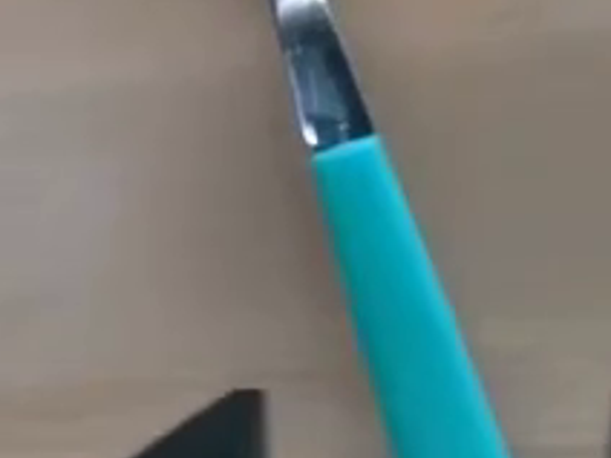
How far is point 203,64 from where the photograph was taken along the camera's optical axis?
138mm

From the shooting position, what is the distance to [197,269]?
145mm

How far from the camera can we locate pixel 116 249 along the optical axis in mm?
146

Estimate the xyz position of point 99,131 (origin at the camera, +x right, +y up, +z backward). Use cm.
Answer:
(-3.0, 1.4, -14.2)

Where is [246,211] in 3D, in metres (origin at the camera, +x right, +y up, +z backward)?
(-0.009, 0.002, -0.142)

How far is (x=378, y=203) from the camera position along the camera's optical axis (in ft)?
0.42

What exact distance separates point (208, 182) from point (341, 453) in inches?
1.90

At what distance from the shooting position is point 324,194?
0.13 m

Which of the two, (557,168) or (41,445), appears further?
(41,445)

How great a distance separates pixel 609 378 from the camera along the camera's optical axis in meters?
0.14

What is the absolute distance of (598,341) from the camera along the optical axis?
0.459ft

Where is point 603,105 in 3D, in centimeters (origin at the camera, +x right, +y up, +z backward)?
(4.3, 1.8, -13.2)

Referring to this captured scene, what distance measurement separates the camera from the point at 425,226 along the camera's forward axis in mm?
139

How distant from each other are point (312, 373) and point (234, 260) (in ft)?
0.07

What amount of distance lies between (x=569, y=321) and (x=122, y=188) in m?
0.07

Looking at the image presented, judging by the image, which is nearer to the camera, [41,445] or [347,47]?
[347,47]

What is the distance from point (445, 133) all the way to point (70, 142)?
2.20 inches

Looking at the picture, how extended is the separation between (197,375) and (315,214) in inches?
1.29

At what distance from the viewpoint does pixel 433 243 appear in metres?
0.14

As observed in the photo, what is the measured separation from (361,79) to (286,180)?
19 millimetres
